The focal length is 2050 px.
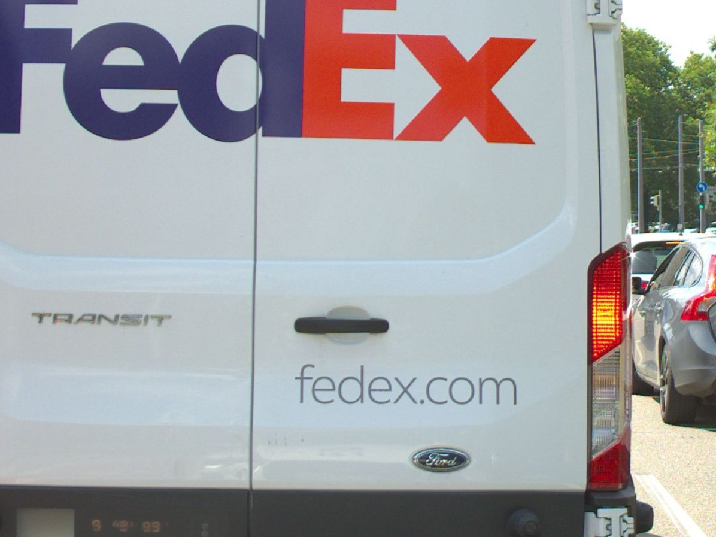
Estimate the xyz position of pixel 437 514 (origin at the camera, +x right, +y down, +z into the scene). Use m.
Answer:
(0.20, 0.61, 5.12)

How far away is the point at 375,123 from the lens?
523 centimetres

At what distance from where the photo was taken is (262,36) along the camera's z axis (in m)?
5.23

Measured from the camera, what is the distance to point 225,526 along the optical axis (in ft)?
16.8

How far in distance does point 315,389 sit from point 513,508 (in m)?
0.58

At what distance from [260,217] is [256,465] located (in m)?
0.62

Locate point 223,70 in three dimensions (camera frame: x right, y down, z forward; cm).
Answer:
(-34, -50, 522)

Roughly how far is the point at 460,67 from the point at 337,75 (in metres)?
0.31

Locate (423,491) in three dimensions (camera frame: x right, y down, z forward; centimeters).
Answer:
(16, 55, 512)

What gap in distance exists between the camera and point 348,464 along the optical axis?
202 inches

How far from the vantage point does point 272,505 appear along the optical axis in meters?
5.11

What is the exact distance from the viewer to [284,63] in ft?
17.1

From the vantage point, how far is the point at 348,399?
16.9ft

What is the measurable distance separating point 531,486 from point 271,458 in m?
0.66

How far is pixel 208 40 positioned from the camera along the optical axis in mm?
5269

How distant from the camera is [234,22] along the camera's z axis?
5.21 meters

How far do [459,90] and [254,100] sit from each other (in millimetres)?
524

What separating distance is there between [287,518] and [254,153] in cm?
91
